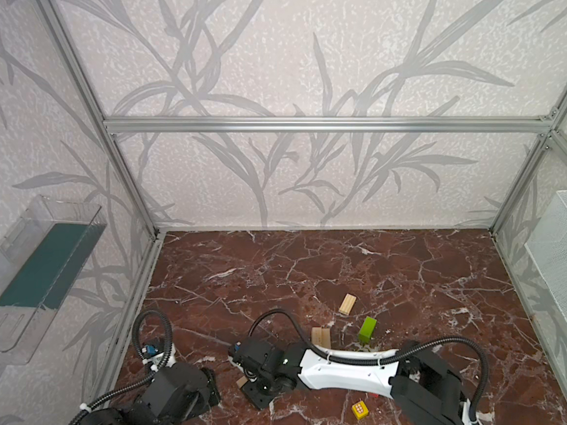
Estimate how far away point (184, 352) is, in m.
0.953
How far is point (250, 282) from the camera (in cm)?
109.9
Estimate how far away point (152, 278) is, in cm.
110.9
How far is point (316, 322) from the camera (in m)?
1.014
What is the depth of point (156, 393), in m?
0.477
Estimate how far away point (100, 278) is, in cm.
99.1
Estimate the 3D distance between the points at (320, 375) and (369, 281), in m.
0.548
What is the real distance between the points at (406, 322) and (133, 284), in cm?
85.6
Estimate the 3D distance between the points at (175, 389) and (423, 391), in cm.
33.8
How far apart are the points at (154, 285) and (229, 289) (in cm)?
22.8
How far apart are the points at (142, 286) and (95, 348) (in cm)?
22.9
